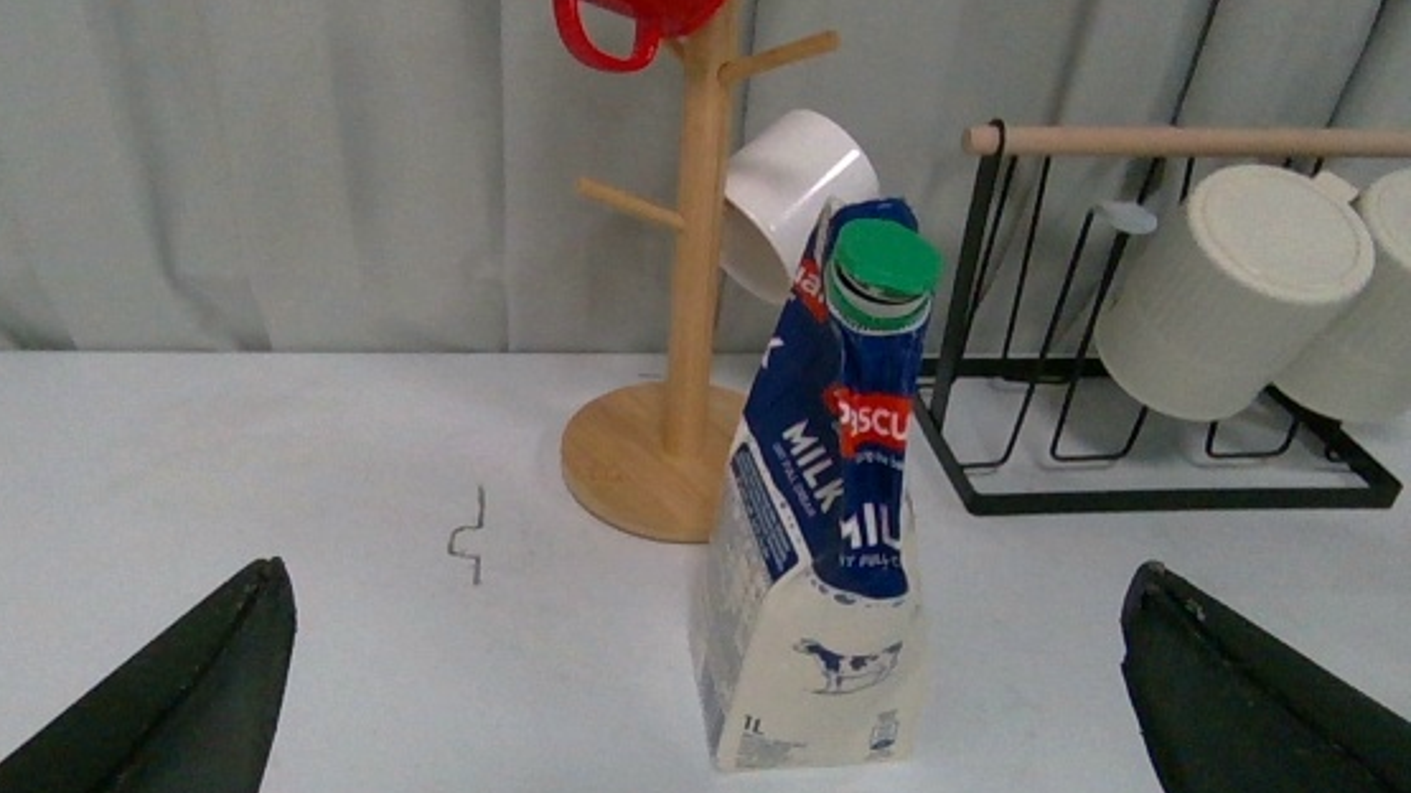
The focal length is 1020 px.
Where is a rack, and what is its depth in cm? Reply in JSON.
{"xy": [1008, 418], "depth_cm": 57.6}
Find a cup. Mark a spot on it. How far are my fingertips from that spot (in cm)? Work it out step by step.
Where the fingertips would meet: pixel (686, 570), depth: about 10.2 cm
Cup: pixel (1262, 263), depth: about 41.0 cm
Ahead = object depth - fingertip depth = 41.0 - 10.2 = 30.8 cm
Right of the fingertips: about 26.2 cm
Down from the fingertips: about -5.9 cm
Straight-line distance = sqrt(ahead^2 + right^2 + down^2) = sqrt(30.8^2 + 26.2^2 + (-5.9)^2) = 40.9 cm
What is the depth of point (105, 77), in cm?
50.2
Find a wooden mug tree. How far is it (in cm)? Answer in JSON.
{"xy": [644, 448], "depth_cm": 52.6}
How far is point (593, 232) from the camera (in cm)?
56.4
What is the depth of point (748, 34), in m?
0.489
